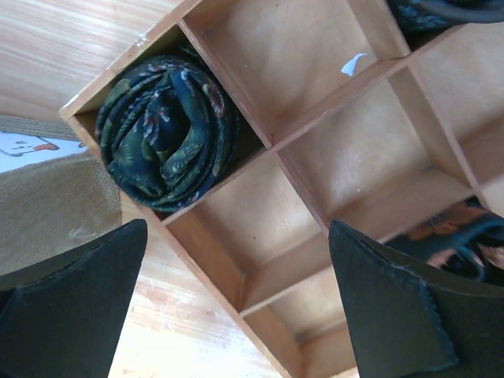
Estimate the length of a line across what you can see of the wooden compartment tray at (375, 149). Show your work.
True size ≈ 20.1 cm
Opposite edges: (184, 260), (456, 27)
Size in the image = √((456 - 184)² + (260 - 27)²) = 358 px
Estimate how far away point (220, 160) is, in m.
0.17
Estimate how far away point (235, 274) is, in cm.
24.4
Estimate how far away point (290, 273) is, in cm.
21.7
